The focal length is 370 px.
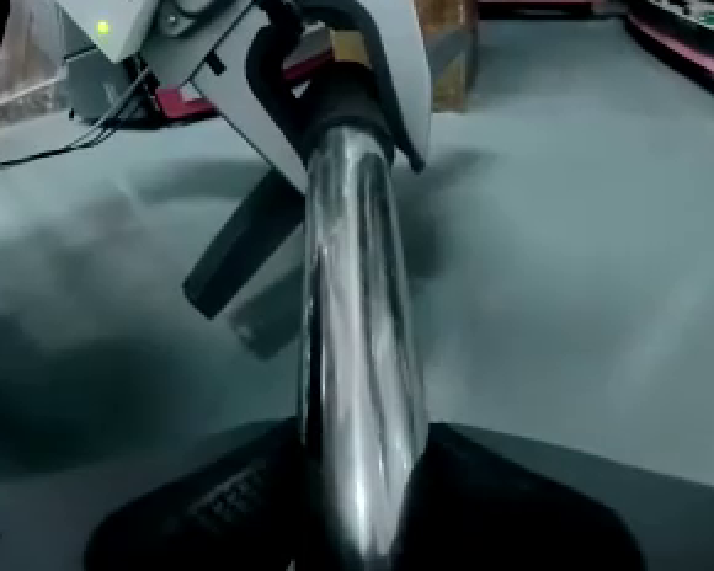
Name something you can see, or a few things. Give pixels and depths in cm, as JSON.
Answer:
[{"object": "wand", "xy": [355, 323], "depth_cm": 10.1}]

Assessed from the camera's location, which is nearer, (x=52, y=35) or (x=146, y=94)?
(x=146, y=94)

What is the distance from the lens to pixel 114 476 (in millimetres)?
64

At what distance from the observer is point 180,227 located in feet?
1.107

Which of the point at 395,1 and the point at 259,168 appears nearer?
the point at 395,1

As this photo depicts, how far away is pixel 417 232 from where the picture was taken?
28.1 cm

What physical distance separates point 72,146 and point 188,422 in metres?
0.662

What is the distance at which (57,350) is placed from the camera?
259 millimetres

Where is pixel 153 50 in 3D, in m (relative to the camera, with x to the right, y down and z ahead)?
(-0.096, -0.107, 0.141)

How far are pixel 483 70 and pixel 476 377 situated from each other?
486 millimetres

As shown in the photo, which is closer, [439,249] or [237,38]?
[237,38]

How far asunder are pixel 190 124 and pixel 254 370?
46.3cm

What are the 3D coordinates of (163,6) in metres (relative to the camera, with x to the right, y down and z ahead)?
(-0.085, -0.118, 0.124)

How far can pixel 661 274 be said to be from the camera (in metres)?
0.216

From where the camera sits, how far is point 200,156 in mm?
431

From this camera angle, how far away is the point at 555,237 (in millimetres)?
255

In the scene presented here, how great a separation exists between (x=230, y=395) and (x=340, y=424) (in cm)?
15.0

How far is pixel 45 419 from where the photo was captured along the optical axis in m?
0.220
